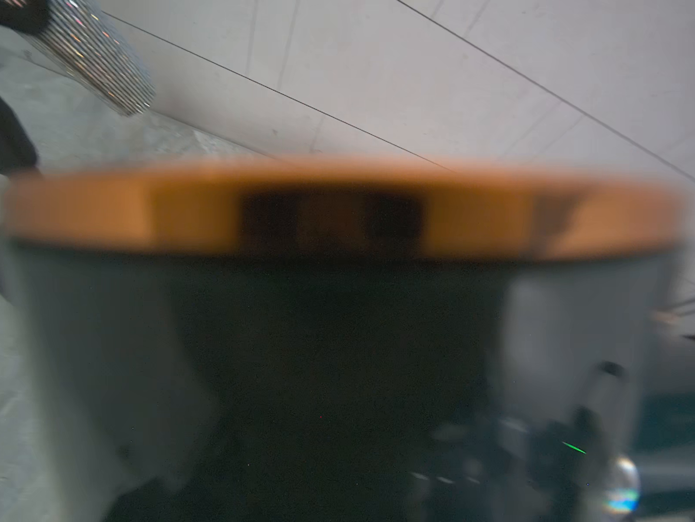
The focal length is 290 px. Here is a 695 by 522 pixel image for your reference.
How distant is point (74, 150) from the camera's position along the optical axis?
0.270m

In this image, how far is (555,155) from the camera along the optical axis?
0.407 metres

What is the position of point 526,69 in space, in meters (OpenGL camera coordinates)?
(0.187, 0.188, -0.333)

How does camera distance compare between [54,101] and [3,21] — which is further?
[54,101]

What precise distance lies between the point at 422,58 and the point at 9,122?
0.344 meters

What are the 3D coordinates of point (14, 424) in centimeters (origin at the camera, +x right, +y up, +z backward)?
(-22.5, -10.3, -17.5)

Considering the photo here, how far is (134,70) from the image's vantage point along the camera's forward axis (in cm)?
17.5

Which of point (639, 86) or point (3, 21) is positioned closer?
point (3, 21)

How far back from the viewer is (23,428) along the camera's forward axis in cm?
17.6

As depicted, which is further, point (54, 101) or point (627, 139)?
point (627, 139)

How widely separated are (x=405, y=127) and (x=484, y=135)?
0.104 metres

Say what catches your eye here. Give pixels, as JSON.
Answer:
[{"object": "blurred dryer", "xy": [326, 217]}]

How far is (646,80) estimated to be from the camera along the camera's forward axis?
0.331 metres

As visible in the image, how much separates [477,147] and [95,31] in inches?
15.79

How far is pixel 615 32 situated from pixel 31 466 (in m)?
0.572

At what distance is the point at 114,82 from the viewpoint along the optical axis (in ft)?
0.547

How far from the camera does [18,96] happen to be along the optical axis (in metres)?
0.269

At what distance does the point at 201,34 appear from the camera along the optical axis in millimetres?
294
